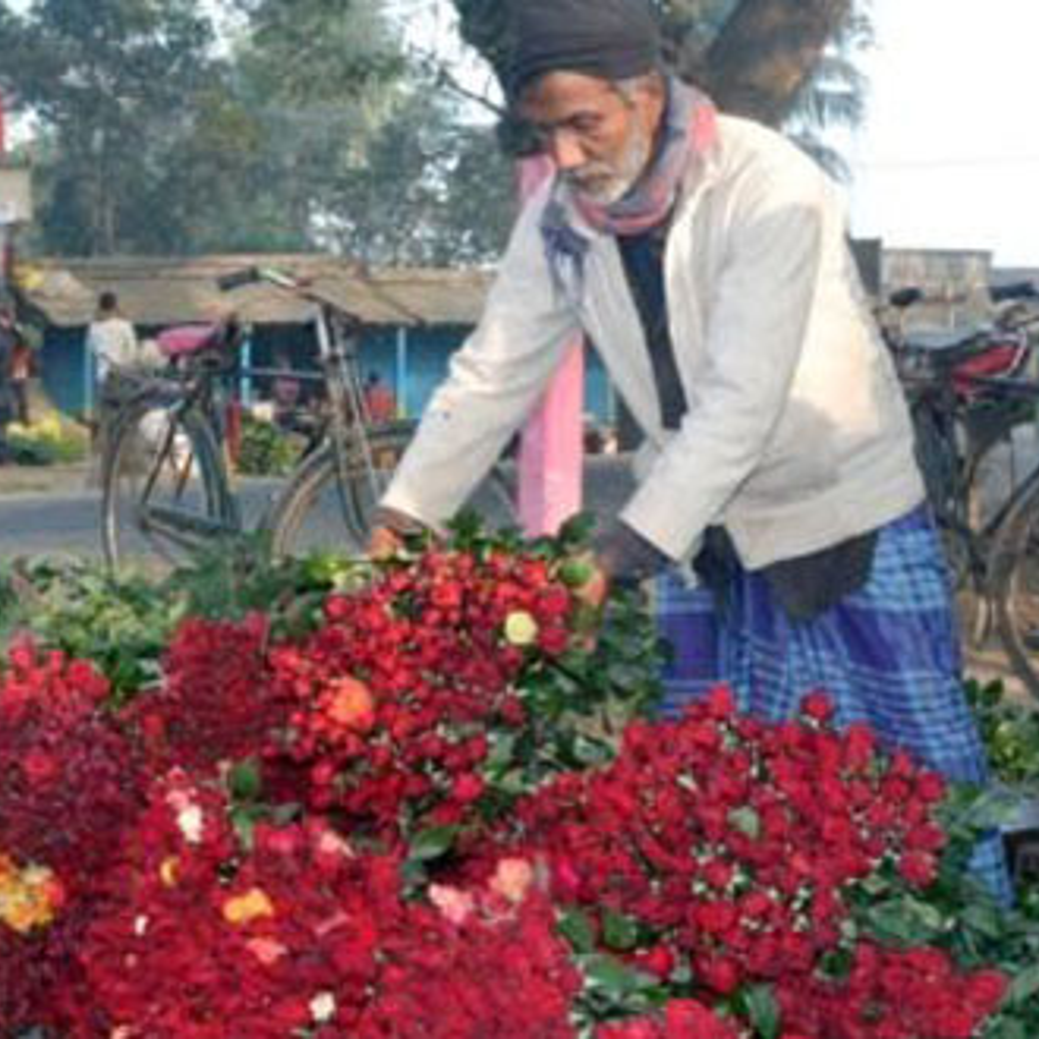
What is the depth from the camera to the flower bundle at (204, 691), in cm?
262.9
